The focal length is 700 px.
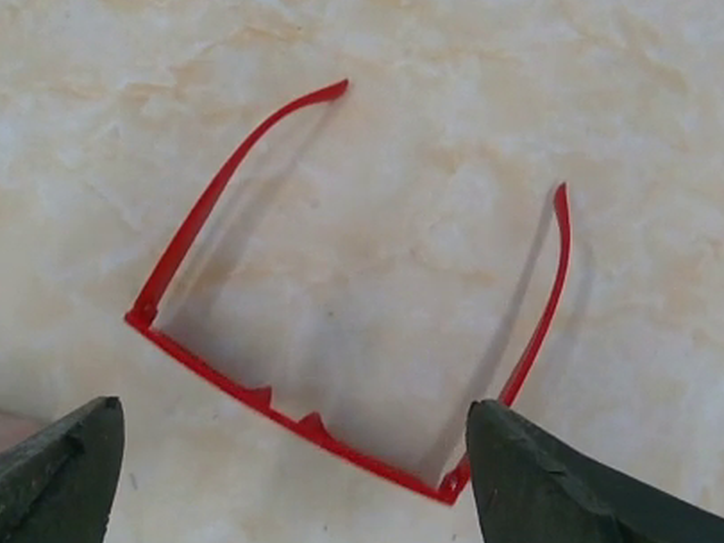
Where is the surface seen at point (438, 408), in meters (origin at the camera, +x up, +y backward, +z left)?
(-0.059, -0.301, -0.033)

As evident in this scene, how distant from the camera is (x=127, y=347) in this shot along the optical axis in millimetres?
302

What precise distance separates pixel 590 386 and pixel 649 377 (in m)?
0.026

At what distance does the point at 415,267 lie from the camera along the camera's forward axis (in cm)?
31.7

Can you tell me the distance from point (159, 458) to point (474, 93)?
0.720 ft

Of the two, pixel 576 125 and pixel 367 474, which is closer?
pixel 367 474

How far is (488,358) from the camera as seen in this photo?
0.308 m

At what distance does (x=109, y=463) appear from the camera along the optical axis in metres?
0.133

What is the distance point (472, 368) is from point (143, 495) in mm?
151

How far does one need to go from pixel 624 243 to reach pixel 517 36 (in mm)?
112

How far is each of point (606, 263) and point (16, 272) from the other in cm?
26.6

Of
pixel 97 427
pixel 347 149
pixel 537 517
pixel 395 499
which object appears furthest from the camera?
pixel 347 149

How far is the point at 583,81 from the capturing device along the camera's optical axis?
0.342m

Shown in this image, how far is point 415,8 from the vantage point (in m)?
0.349

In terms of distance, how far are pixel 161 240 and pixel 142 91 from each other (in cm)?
7.5

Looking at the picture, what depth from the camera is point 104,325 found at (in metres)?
0.304

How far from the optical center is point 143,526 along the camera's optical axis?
0.930 ft

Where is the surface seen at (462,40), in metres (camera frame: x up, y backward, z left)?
(0.110, -0.345, -0.047)

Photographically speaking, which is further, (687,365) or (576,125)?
(576,125)

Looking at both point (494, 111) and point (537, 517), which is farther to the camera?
point (494, 111)

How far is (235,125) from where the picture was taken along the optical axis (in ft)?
1.083

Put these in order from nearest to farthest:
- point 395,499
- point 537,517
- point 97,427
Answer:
point 537,517 < point 97,427 < point 395,499

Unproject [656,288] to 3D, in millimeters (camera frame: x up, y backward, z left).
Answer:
(-8, -319, -130)
